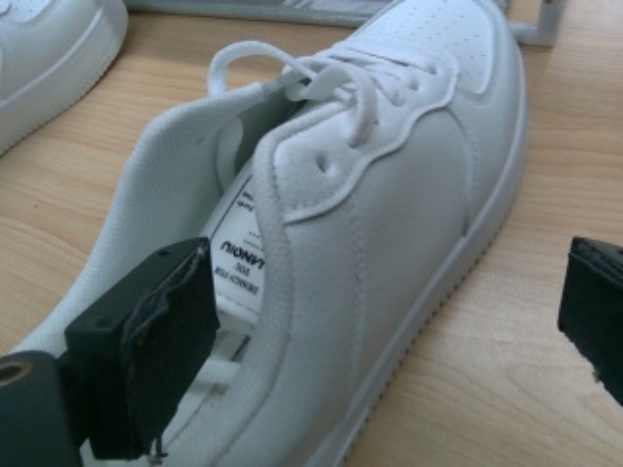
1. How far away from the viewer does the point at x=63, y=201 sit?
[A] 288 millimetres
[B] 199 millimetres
A
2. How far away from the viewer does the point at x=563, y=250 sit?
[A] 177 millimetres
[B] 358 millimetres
A
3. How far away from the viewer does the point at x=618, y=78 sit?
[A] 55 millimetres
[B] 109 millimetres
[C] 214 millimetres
C
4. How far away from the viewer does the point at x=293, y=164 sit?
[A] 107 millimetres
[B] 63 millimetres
A
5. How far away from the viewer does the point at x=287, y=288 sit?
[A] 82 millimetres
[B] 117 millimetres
B
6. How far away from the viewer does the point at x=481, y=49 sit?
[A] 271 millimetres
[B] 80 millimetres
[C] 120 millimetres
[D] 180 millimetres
D
